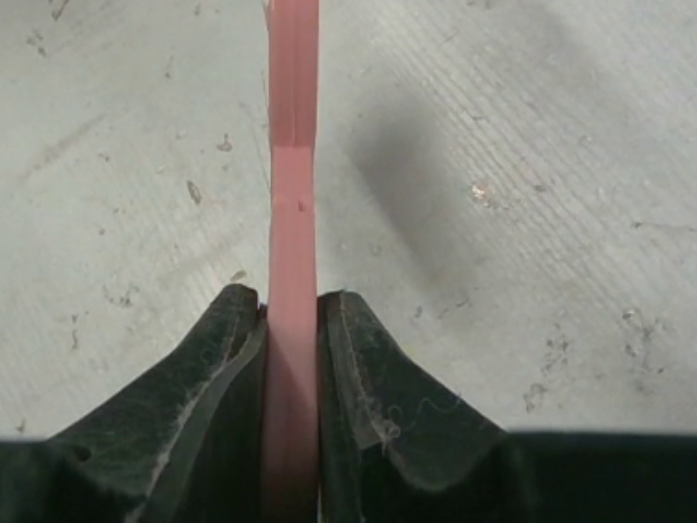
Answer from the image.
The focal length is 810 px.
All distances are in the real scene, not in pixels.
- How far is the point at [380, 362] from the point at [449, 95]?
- 23.0 cm
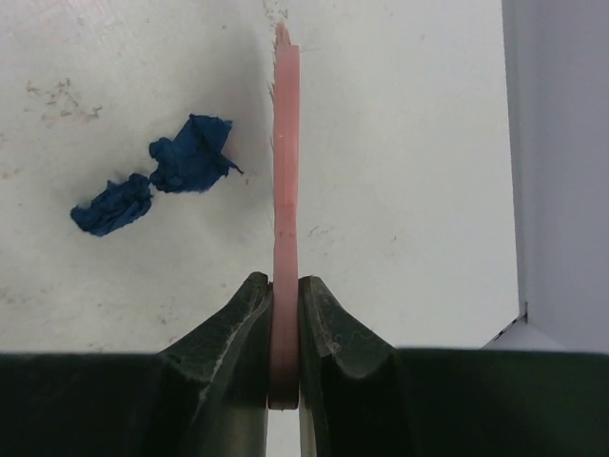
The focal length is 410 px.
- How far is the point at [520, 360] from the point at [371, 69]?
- 32.1 cm
